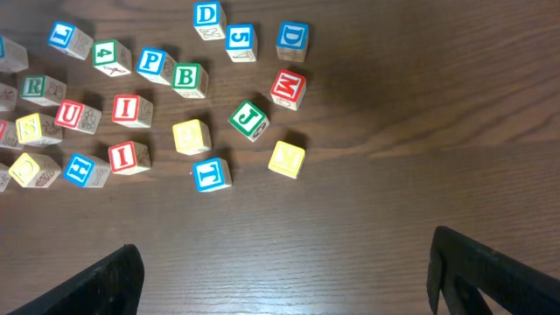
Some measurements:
[request] In this picture, how far from the camera is the spot at (234, 46)? Report lengths in mm. Tell me briefly.
[reply] The spot at (234, 46) sits about 311 millimetres away.
[request] Checking: how far is the spot at (48, 85) from my camera right now? Report lengths in mm. Tell me briefly.
[reply] Depth: 337 millimetres.
[request] From where this photo was taken, how far away is the spot at (475, 87)? Report lengths in mm. Tell me briefly.
[reply] About 305 millimetres from the camera.
